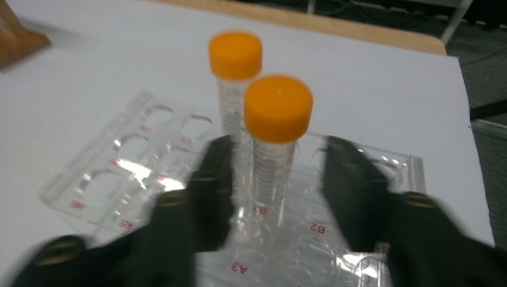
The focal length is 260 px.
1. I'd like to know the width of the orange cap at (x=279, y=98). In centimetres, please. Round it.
approx. 2 centimetres
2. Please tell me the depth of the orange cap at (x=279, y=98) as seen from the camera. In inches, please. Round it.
approx. 3 inches
